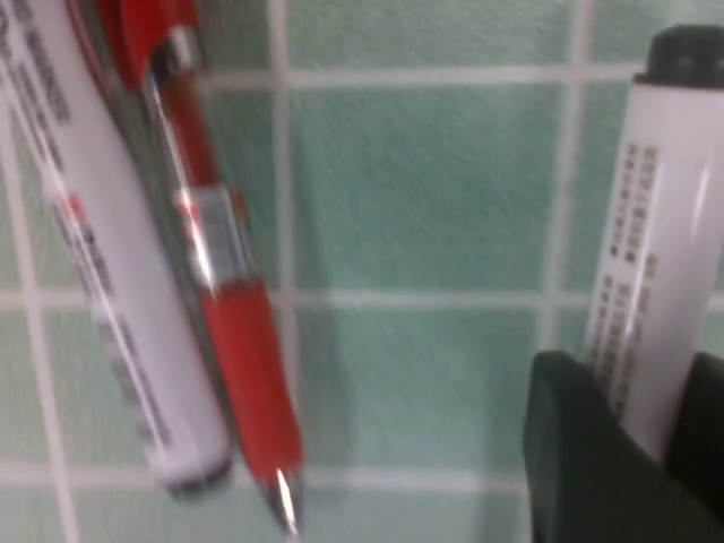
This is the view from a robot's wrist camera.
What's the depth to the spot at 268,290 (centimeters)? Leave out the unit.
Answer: 13.1
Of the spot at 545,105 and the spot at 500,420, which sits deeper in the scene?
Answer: spot at 500,420
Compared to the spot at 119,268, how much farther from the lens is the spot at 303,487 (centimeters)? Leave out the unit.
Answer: 3.0
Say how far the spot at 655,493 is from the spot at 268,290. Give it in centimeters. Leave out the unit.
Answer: 7.8
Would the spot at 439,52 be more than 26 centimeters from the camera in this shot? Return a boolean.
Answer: False
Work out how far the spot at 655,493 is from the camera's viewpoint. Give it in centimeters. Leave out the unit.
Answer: 7.4
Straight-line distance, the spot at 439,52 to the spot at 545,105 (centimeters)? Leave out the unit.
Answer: 2.0
